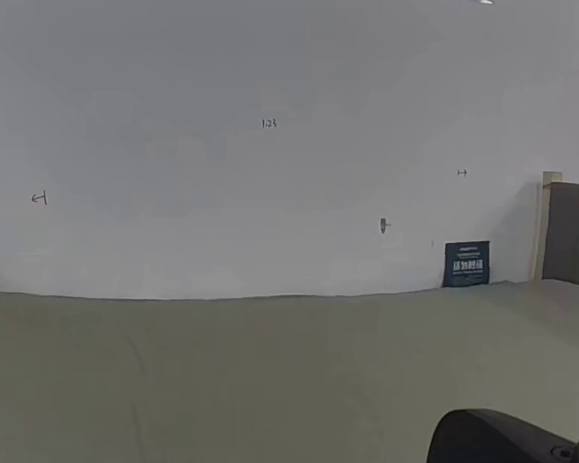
Which is nearer in depth, the point at x=537, y=253 or the point at x=70, y=163? Tell me briefly. Answer: The point at x=70, y=163, it seems.
Report the point-to-point distance between the point at x=352, y=392 and the point at x=110, y=369. Use cm. Tell me briefly. Answer: Roughly 40 cm in a straight line.
Determine whether the point at x=110, y=369 or the point at x=370, y=461 is closer to the camera. Tell me briefly. Answer: Closer: the point at x=370, y=461
What's the distance from my viewpoint to the point at x=111, y=243? Use cm. Tell me briefly. Answer: I'd say 108 cm.
